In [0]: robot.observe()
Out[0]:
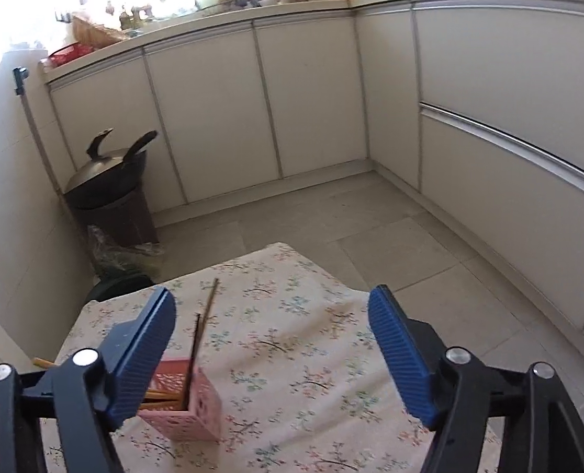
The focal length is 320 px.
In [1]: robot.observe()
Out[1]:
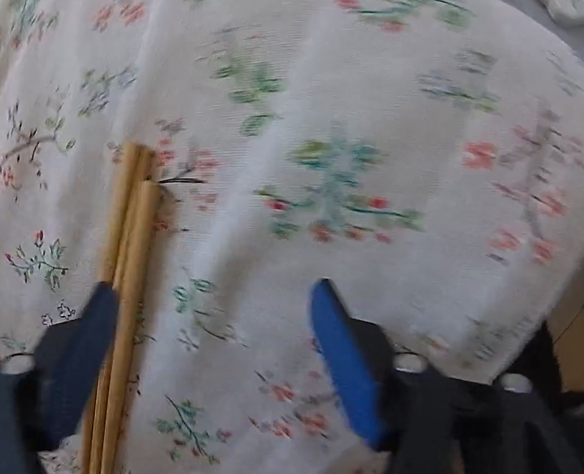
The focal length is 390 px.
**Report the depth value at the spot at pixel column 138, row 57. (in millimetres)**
144 millimeters.

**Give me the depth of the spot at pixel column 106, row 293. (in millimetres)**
103 millimeters.

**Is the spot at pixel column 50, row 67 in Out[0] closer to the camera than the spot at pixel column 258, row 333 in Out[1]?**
No.

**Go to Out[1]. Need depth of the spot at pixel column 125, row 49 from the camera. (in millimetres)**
145 millimeters.

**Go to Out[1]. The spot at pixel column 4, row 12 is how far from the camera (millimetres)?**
155 millimeters.

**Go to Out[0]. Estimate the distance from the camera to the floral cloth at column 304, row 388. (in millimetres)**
379 millimeters.

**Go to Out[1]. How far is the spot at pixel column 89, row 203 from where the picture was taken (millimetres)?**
160 millimeters.

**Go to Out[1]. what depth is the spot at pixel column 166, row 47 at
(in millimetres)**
141 millimeters.

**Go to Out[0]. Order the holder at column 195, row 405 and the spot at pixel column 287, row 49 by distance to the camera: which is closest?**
The holder at column 195, row 405.

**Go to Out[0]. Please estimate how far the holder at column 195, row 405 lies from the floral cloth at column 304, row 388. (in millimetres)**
149 millimeters.

